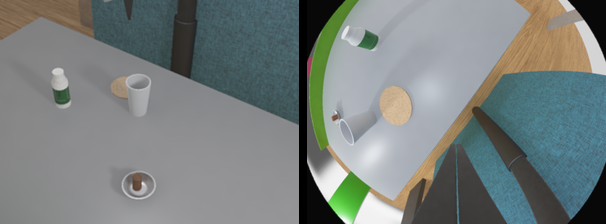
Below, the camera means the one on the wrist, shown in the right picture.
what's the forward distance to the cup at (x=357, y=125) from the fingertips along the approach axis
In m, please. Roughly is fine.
Close to 0.06 metres.
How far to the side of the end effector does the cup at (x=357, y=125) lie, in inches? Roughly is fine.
Probably 9 inches left.
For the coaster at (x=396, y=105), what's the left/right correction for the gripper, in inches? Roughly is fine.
6 inches left, more or less.
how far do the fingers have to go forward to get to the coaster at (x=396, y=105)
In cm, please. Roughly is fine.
Roughly 14 centimetres ahead of the tips.
